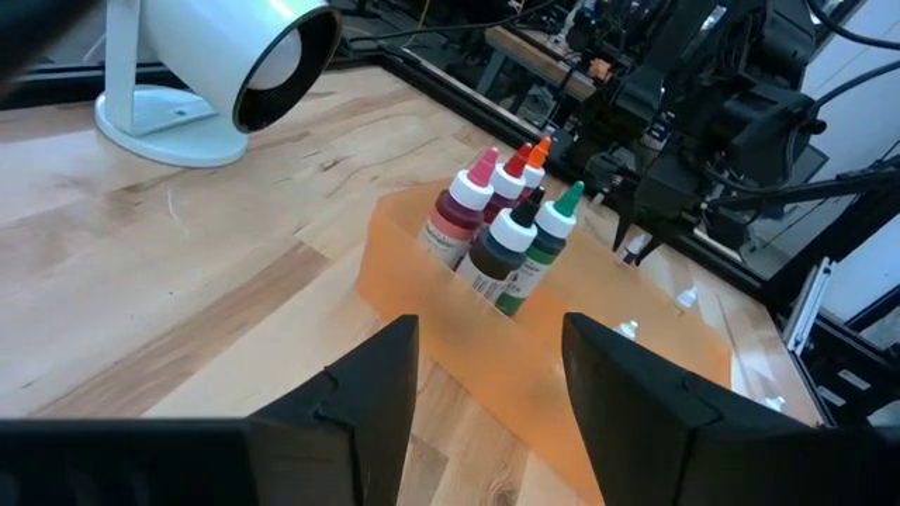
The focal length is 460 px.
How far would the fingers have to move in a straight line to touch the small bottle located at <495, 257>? 195mm
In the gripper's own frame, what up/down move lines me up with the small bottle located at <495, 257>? 48mm down
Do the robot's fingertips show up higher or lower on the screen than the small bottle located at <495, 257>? lower
